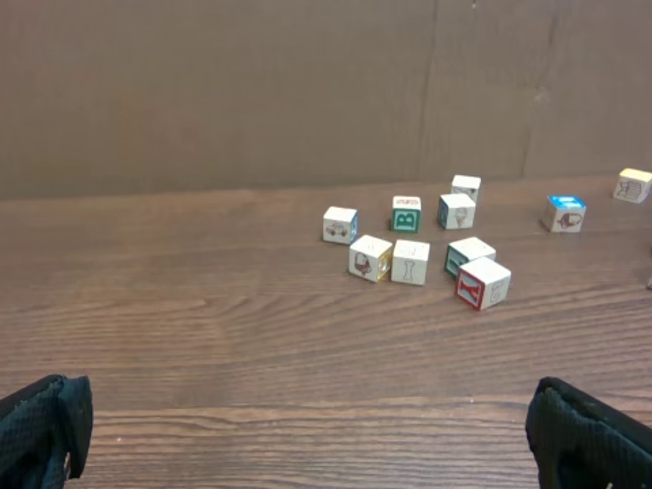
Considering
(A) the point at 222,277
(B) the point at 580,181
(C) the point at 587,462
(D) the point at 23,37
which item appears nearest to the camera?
(C) the point at 587,462

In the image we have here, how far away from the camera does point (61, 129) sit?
544 millimetres

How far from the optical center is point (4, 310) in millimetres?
381

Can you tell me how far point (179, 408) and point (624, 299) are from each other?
1.220 ft

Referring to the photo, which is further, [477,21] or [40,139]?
[40,139]

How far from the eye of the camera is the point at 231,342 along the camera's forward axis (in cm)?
34.7

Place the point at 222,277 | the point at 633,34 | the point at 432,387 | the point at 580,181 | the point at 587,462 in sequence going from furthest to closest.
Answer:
the point at 580,181 > the point at 633,34 > the point at 222,277 > the point at 432,387 > the point at 587,462

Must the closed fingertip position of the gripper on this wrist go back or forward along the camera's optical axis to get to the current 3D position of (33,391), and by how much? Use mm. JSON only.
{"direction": "back", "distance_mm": 18}

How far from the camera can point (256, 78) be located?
528mm

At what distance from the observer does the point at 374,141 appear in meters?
0.582

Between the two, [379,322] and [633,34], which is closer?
[379,322]

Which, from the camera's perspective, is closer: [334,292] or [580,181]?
[334,292]

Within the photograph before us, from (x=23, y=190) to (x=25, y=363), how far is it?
36.2 centimetres

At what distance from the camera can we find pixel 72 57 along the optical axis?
19.70 inches

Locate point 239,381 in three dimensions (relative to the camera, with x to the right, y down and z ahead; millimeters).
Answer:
(-62, 98, 313)

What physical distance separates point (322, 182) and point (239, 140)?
0.409ft

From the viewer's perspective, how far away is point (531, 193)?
1.922ft

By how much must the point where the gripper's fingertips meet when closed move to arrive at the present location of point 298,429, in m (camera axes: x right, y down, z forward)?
(-0.009, 0.083, 0.183)

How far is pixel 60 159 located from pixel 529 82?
610 millimetres

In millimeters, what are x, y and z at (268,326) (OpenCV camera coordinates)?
(-48, 68, 363)

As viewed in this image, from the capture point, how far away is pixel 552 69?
21.76 inches

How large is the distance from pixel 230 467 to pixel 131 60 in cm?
46.6

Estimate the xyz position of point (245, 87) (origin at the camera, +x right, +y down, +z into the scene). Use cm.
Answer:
(-9.9, -19.1, 53.3)

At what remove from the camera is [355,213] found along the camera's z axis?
46.9cm

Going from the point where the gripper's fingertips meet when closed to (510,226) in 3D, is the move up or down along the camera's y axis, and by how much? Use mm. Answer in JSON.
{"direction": "up", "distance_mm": 54}

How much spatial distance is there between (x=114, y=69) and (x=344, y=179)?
31.9 cm

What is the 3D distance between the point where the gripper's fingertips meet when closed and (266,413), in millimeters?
211
